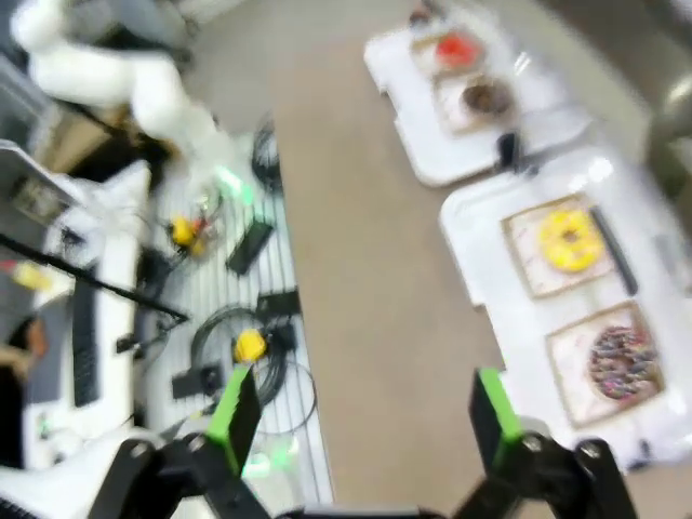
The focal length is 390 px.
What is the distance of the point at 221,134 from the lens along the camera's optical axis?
87.4 centimetres

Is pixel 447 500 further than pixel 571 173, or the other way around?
pixel 571 173

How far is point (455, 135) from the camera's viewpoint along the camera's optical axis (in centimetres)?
63.4

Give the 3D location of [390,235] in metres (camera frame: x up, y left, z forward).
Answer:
(0.054, -0.070, 0.623)

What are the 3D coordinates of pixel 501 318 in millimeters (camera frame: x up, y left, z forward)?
(-67, -210, 505)

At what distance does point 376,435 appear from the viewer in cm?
51.3

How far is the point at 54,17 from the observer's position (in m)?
0.47

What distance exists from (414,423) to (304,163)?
0.52 m

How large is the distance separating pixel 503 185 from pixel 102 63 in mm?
779

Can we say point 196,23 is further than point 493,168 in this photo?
Yes

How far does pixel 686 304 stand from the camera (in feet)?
1.31

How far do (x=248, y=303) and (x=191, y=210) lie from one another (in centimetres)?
35.2

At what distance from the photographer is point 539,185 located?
544 millimetres

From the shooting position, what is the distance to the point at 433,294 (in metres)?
0.56

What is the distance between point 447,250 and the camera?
579 mm

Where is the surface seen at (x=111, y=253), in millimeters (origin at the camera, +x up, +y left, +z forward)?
(44, 681, 1000)

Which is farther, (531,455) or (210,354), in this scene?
(210,354)

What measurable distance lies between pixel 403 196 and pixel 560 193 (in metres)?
0.26

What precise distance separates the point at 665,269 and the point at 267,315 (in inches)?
28.66

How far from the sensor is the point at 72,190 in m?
0.79

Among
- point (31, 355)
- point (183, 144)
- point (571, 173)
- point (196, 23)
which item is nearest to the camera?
point (571, 173)

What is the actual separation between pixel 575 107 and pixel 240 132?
6.917ft

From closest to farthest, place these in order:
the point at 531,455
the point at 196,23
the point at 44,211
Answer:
the point at 531,455 < the point at 44,211 < the point at 196,23
